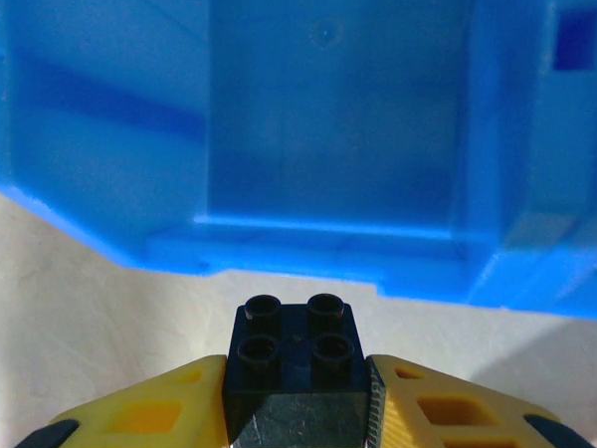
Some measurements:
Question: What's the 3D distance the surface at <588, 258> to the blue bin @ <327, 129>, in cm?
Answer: 13.1 cm.

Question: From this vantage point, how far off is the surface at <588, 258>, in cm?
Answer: 8.8 cm.

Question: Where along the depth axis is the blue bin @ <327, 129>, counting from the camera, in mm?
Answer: 195 mm.

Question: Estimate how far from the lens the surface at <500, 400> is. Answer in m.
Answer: 0.068 m.

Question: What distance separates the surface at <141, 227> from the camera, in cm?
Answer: 16.3 cm.

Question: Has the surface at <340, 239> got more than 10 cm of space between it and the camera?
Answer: Yes.

